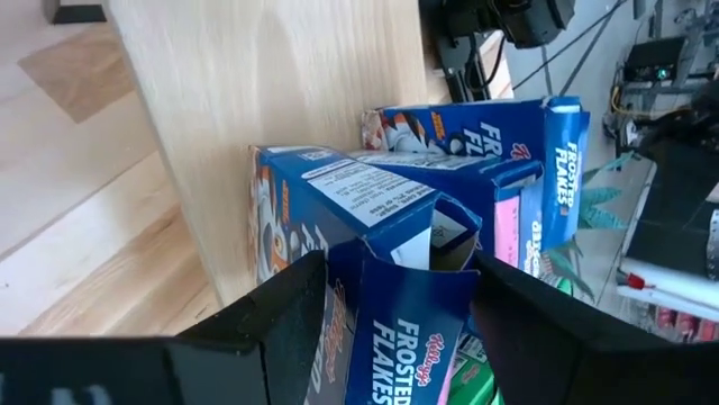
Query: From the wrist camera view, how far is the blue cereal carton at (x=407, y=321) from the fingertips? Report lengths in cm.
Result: 2.4
